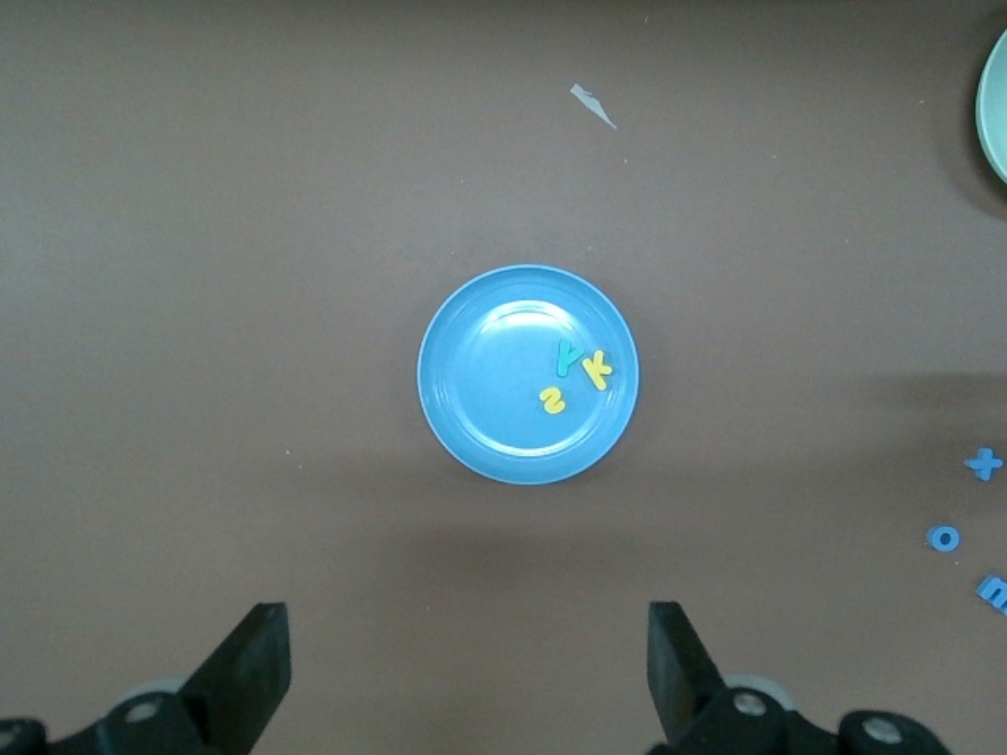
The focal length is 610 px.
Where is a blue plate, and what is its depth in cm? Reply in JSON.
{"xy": [474, 337], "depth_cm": 56.1}
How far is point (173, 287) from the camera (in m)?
0.573
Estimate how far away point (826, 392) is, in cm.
56.6
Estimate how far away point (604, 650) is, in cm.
58.8
